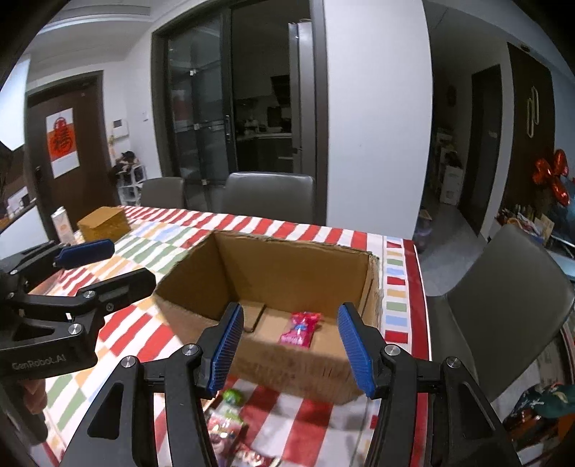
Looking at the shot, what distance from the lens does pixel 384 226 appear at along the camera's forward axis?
135.6 centimetres

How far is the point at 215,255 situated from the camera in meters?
0.331

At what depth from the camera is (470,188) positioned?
227.7cm

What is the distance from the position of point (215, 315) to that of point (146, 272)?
256 millimetres

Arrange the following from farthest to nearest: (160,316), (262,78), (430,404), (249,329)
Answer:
(262,78) → (160,316) → (249,329) → (430,404)

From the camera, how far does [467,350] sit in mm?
476

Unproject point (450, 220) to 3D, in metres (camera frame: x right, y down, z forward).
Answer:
(2.038, -0.340, 2.292)

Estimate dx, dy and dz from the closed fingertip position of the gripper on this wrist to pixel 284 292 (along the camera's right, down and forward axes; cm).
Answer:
(-1.0, 3.5, 21.4)

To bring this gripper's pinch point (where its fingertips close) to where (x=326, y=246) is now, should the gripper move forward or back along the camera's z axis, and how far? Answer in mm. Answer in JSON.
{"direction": "forward", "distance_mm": 146}

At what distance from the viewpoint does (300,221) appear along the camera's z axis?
0.761 m

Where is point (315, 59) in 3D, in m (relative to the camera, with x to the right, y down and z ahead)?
(0.142, -1.085, 0.935)

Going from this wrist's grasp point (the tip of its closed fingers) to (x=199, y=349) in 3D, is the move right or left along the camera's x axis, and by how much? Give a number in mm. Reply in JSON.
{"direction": "left", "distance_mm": 37}

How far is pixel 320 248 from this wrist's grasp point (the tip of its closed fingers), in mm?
157

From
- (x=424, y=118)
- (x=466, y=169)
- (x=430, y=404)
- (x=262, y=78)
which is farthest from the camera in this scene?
(x=262, y=78)

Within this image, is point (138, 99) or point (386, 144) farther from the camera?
point (138, 99)

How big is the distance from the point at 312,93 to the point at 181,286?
138.0 centimetres

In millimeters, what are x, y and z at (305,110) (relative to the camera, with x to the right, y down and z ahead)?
(99, -916, 1281)

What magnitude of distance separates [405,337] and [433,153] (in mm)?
3811

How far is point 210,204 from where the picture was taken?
6.414 feet

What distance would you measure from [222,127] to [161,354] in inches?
65.43

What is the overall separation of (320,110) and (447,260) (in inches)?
64.54

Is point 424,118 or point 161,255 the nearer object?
point 161,255

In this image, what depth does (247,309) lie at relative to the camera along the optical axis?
0.370 metres

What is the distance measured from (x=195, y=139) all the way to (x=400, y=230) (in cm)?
177.1

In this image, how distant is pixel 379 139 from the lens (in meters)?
1.080

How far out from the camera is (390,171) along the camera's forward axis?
1159 millimetres

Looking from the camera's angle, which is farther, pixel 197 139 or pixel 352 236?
pixel 197 139
